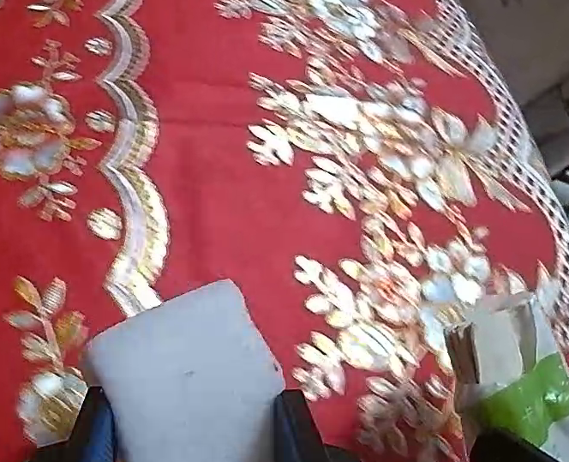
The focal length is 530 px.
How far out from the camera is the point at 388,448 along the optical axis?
190 mm

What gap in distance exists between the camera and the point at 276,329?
196mm

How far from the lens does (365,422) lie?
0.628 ft

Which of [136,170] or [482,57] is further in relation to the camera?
[482,57]

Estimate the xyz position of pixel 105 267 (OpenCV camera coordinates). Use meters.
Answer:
(-0.064, 0.013, 0.182)

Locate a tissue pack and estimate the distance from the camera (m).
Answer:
[519, 375], 0.155 m

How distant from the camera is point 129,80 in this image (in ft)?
0.753

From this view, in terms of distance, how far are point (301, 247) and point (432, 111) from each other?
141 mm

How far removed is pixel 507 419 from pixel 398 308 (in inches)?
3.29

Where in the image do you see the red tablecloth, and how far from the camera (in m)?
(48, 11), 0.236 m

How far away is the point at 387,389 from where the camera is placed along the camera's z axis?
0.202 meters

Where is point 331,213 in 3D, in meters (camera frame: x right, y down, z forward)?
(0.021, -0.008, 0.233)

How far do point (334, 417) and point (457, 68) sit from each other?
25.9 cm

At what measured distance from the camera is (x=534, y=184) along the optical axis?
1.021ft

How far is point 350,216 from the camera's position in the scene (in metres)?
0.236

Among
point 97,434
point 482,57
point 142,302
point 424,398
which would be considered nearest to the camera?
point 97,434

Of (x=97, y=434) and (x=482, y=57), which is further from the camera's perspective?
(x=482, y=57)

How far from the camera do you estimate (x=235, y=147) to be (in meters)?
0.232

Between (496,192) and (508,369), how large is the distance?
0.158m

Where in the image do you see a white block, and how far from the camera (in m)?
(189, 405), 0.102 m
